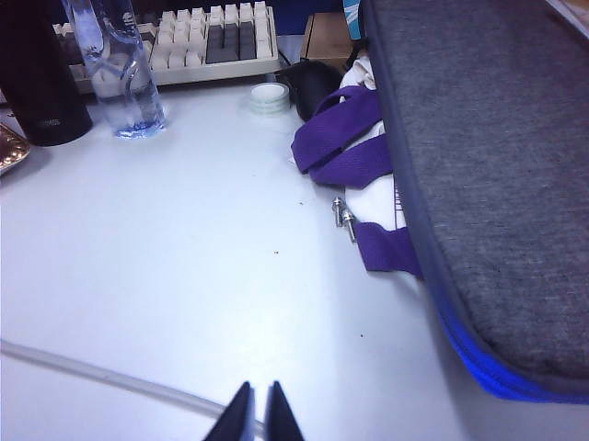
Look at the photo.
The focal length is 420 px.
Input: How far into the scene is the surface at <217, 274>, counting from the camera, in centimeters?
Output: 28.2
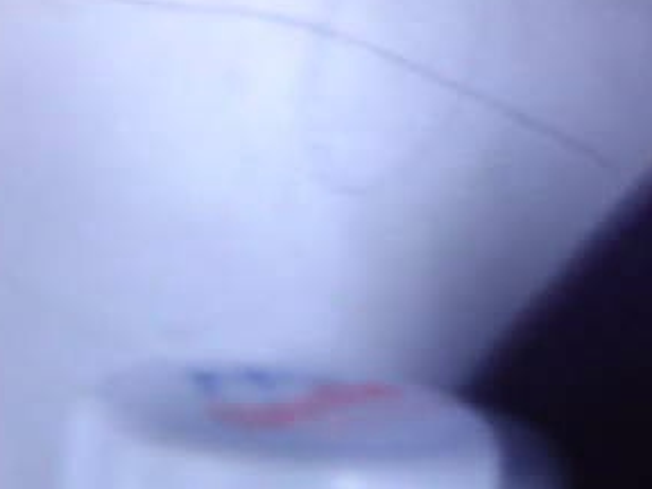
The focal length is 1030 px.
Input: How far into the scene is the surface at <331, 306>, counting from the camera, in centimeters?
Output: 10.6
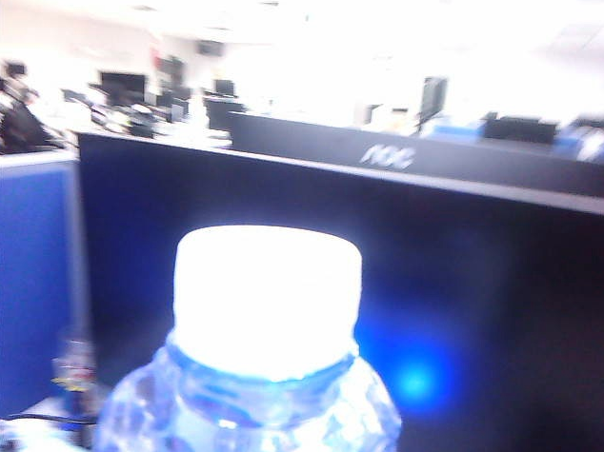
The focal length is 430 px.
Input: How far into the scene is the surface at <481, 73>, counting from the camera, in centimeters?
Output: 454.7
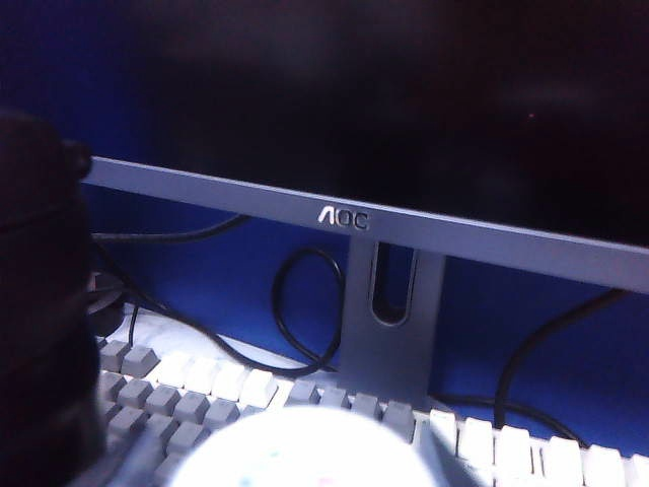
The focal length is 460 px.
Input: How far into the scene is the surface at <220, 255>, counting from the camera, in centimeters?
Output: 39.1
